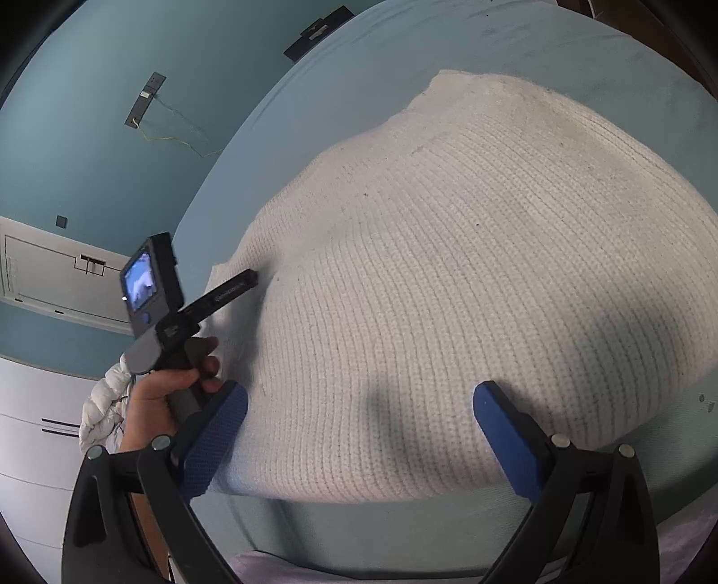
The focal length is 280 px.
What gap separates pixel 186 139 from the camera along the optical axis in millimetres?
1162

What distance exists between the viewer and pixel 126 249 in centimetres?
150.5

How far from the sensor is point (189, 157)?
1.264 meters

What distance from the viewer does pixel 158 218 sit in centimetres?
147.3

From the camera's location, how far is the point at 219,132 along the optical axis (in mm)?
1229

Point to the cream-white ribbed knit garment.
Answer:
(449,279)

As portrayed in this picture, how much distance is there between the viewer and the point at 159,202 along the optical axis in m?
1.393

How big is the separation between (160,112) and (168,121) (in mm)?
85

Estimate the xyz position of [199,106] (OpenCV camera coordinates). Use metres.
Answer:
(-0.875, -1.104, 1.043)

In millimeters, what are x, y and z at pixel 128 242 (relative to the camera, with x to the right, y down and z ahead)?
(-1687, -466, 1476)

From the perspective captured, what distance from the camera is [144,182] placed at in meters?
1.226

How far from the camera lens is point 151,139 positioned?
1.046 metres
